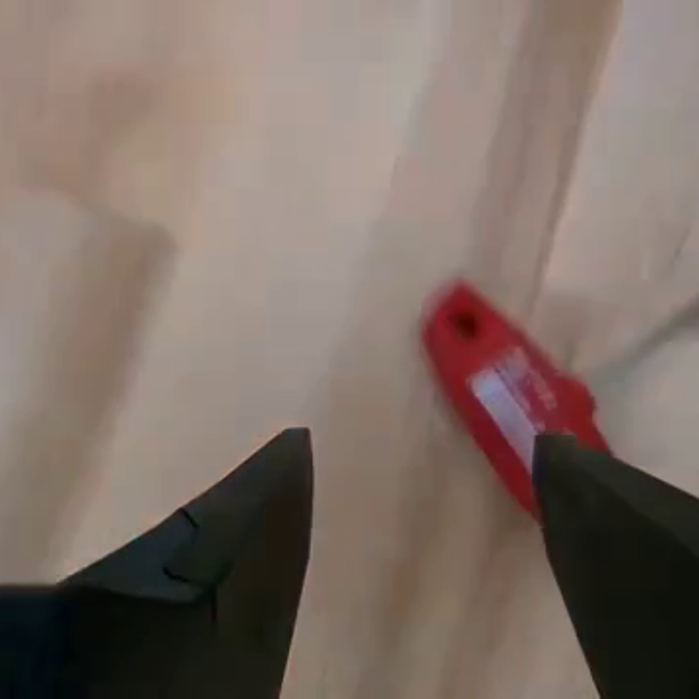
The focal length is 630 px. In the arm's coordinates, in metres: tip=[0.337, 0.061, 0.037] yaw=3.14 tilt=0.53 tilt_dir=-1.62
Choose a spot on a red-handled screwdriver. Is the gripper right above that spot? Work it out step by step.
Red-handled screwdriver: pixel (509, 397)
Where the gripper would land: (409, 457)
Offset right in the picture ≈ 0.020 m
Offset up in the picture ≈ 0.013 m
Picture right, in the arm's axes = (cos(yaw), sin(yaw)) = (cos(3.14), sin(3.14)) = (-1.000, 0.002)
Picture up, in the arm's axes = (-sin(yaw), cos(yaw)) = (-0.002, -1.000)
Move = offset right × picture right + offset up × picture up = 0.020 × (-1.000, 0.002) + 0.013 × (-0.002, -1.000) = (-0.020, -0.013) m
New position = tip + move = (0.337, 0.061) + (-0.020, -0.013) = (0.317, 0.048) m
Length of the move = √((-0.020)² + (-0.013)²) = 0.024 m
Lined up (within 0.02 m)? 0.024 ≥ 0.02, so no
